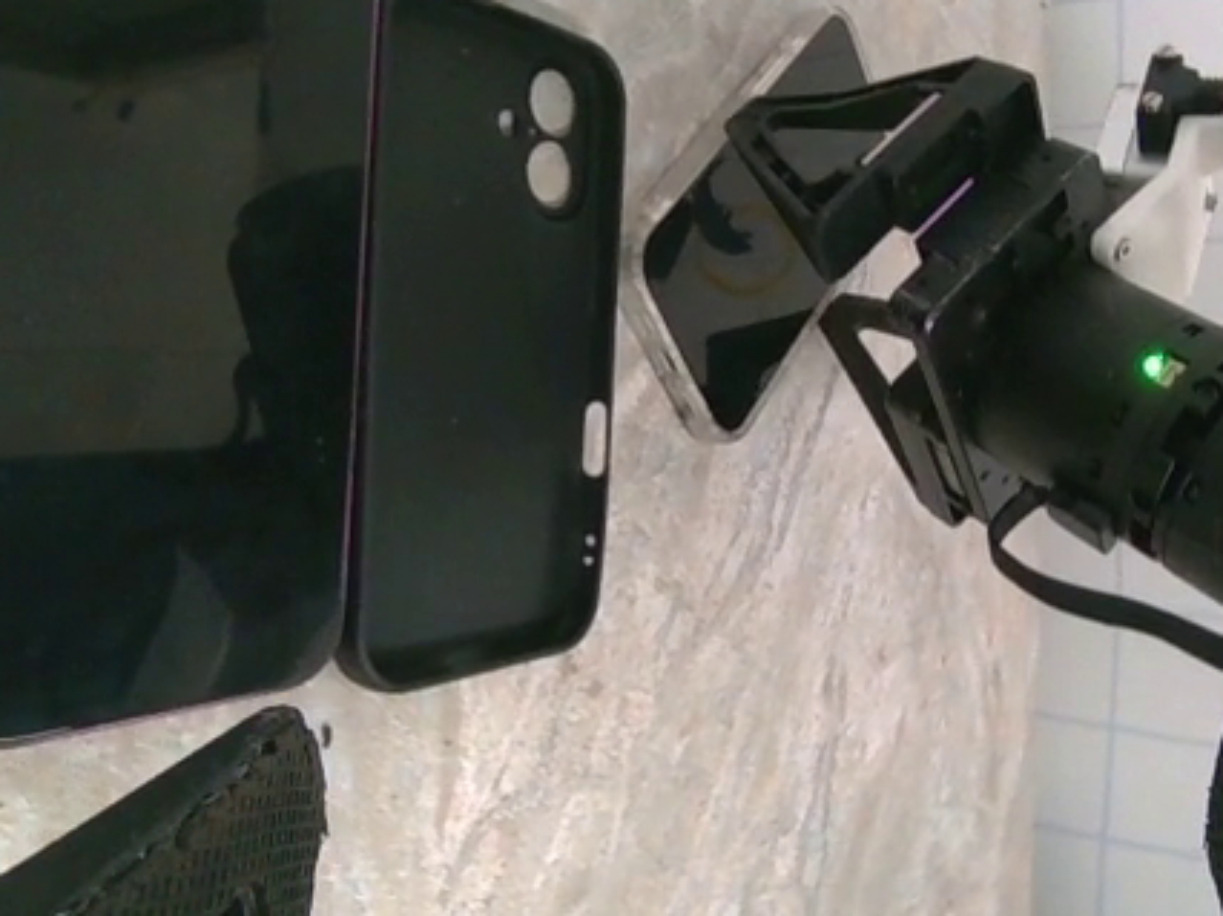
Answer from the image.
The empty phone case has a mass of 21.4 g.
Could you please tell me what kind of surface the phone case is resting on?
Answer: A pale, marble-patterned surface
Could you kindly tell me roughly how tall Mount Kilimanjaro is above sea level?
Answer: About 5,895 metres
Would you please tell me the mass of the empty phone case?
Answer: 21.4 g
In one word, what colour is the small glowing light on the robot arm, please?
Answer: Green
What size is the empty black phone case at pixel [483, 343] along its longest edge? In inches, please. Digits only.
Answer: 6.0
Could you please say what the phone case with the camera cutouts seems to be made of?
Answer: It seems to be made of a soft, rubbery material such as silicone.
